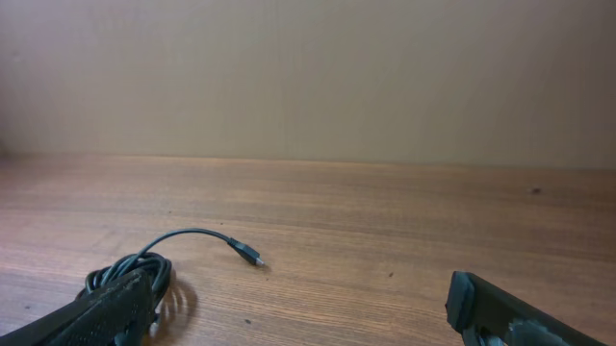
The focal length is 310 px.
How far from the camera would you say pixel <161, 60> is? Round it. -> 64 centimeters
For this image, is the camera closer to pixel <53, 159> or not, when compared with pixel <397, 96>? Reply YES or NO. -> NO
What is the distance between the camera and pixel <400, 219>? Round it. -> 44 centimeters
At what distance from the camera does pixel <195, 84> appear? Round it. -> 64 centimeters
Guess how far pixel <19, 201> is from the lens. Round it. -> 58 centimeters
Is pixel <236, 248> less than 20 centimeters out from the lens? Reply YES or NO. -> NO
